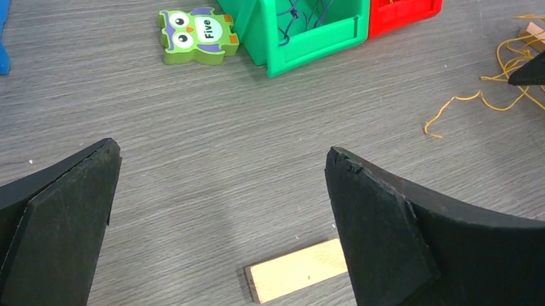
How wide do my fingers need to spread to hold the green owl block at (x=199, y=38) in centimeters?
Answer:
Around 6.9 cm, I'd say.
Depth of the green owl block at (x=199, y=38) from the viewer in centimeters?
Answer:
Close to 31.8 cm.
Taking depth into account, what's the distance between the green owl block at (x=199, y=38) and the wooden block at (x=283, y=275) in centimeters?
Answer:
20.6 cm or so.
